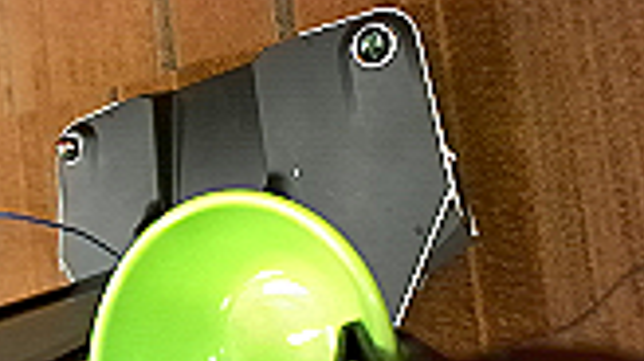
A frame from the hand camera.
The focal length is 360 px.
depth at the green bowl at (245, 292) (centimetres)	17.2
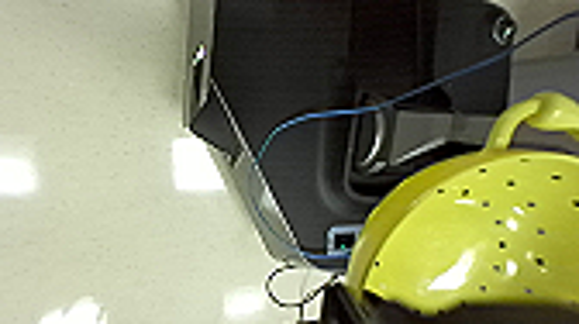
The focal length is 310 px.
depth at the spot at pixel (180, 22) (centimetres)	70.5
